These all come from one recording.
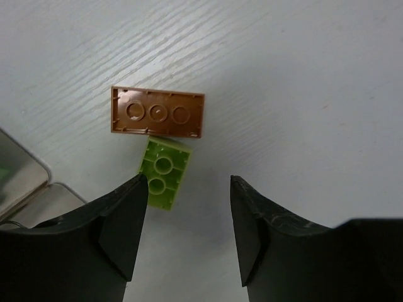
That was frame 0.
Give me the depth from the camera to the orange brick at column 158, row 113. Close to 0.176 m.
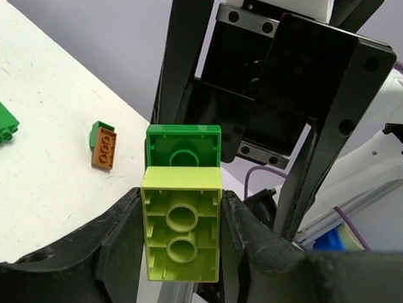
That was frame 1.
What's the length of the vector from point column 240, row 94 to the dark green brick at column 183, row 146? It comes to 0.078 m.
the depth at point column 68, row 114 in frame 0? I'd estimate 0.178 m.
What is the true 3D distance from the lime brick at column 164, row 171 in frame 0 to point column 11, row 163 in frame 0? Estimated: 0.112 m.
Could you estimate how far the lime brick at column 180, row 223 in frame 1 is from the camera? Somewhere near 0.137 m.
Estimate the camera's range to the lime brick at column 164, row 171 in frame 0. The depth is 0.173 m.
